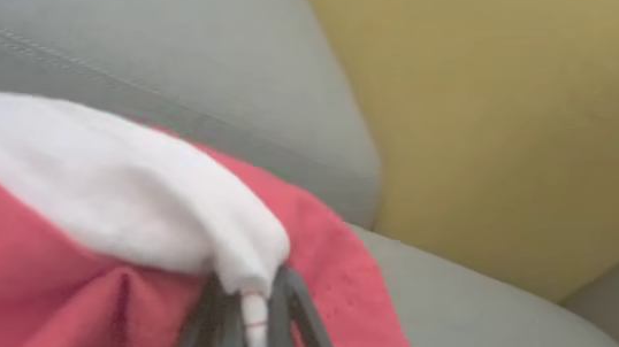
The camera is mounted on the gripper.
Q1. depth from camera for the surface at <577, 279>
Roughly is fine. Don't use digits.
A1. seventy-five centimetres

Q2. Checking: how far is the surface at <318, 86> from my camera right now? Roughly is fine. Don't use digits.
A2. sixty-seven centimetres

Q3. is the surface at <548, 197> further away than 30 centimetres from cam
A3. yes

